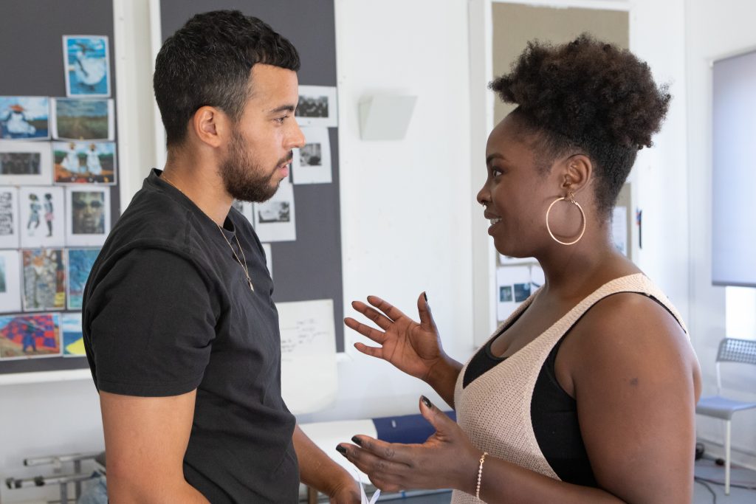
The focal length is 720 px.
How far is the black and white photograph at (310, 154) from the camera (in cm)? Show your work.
Edge pixels: (311, 125), (311, 184)
Actual size: about 29.7 cm
Apparent size = 184 - 125 = 59 px
Distance from the camera = focal length * actual size / apparent size = 720 * 29.7 / 59 = 362.4 cm
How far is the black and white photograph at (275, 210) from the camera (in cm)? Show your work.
Edge pixels: (285, 179), (289, 241)
Actual size: about 31.4 cm
Apparent size = sqrt((289 - 285)^2 + (241 - 179)^2) = 62 px
Distance from the camera = focal length * actual size / apparent size = 720 * 31.4 / 62 = 364.6 cm
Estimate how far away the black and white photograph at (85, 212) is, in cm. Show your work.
Edge pixels: (88, 185), (88, 246)
Actual size: about 28.3 cm
Apparent size = 246 - 185 = 61 px
Distance from the camera = focal length * actual size / apparent size = 720 * 28.3 / 61 = 334.0 cm
